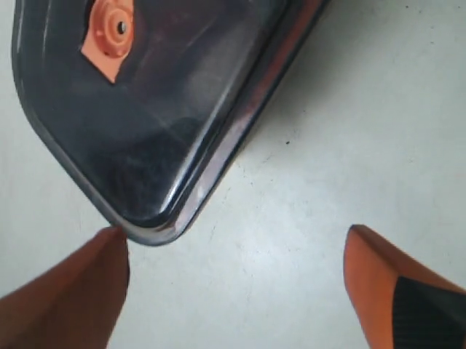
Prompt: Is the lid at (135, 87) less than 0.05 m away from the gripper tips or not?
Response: No.

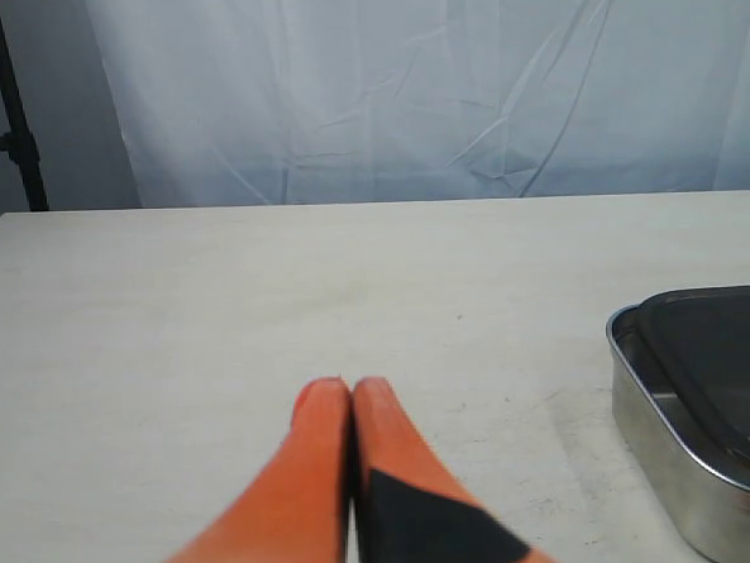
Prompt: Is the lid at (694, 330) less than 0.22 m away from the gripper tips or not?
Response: No.

